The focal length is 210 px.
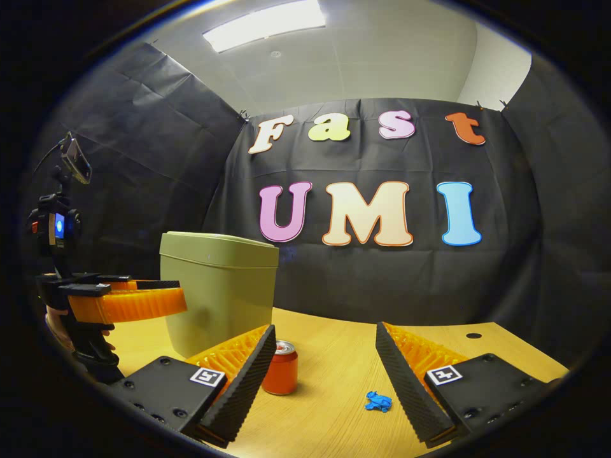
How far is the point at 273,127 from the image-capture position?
1.213 meters

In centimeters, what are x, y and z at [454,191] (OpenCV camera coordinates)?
(59.6, -18.1, 64.3)

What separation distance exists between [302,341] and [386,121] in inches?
45.59

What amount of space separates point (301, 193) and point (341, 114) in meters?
0.600

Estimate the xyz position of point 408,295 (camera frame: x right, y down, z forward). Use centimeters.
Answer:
(38.3, 28.4, 65.2)

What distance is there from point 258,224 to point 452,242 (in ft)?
2.976

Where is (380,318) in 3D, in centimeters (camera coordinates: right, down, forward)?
(28.8, 39.9, 68.4)

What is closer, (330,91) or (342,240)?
(342,240)

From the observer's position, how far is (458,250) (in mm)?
595

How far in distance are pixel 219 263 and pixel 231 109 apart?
1.586 metres

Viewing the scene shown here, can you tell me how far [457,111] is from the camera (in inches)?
26.84

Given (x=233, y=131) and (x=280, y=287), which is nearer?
(x=280, y=287)

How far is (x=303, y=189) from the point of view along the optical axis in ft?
3.153

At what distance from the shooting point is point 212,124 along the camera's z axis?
1.140 metres

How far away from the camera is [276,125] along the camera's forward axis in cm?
120.7

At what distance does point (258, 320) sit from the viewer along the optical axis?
35.9 centimetres

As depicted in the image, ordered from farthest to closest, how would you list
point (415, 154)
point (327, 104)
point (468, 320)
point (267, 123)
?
point (267, 123) > point (327, 104) > point (415, 154) > point (468, 320)

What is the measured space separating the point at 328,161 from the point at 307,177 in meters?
0.137

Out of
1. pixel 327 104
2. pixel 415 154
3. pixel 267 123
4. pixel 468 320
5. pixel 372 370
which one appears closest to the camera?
pixel 372 370

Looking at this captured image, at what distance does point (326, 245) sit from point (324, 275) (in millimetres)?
143

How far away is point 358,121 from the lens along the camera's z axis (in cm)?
92.9

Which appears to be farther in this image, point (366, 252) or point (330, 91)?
point (330, 91)

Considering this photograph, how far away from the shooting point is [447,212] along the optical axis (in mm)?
643
